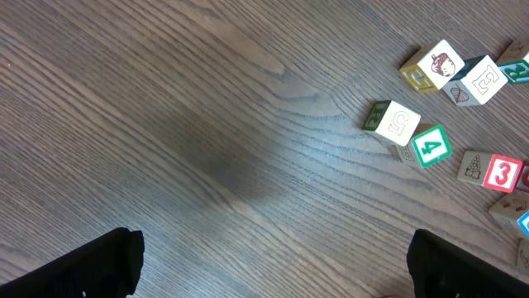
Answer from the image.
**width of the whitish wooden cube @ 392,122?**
3.9 cm

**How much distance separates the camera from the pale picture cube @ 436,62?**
22.2 cm

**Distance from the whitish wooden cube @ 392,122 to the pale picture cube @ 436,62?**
6.2 cm

